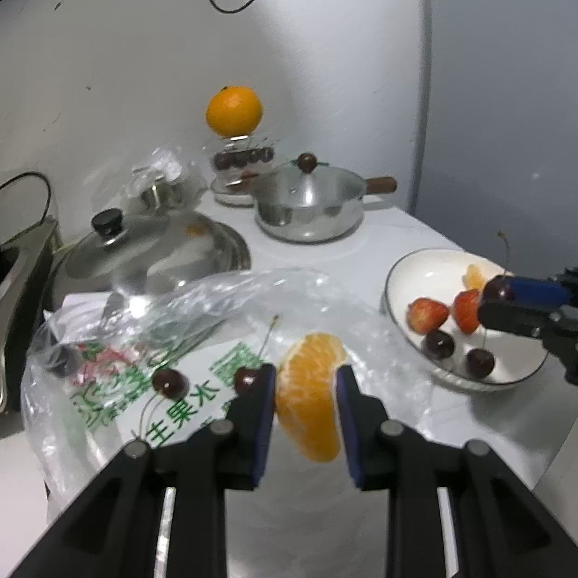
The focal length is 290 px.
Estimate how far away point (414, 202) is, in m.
0.866
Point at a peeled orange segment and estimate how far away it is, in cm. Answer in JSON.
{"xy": [304, 387], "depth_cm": 10.9}
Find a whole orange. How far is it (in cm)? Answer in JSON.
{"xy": [234, 110], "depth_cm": 35.8}
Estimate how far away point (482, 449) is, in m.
0.061
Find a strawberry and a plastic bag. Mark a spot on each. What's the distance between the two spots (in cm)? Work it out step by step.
Strawberry: at (427, 315), depth ≈ 23.4 cm
Plastic bag: at (307, 539), depth ≈ 13.6 cm
Difference in the image plane ≈ 17.4 cm
Depth difference = 23.4 - 13.6 = 9.8 cm
Straight-line distance = √(difference in the image plane² + depth difference²) = √(17.4² + 9.8²) = 20.0 cm
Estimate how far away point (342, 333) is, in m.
0.209
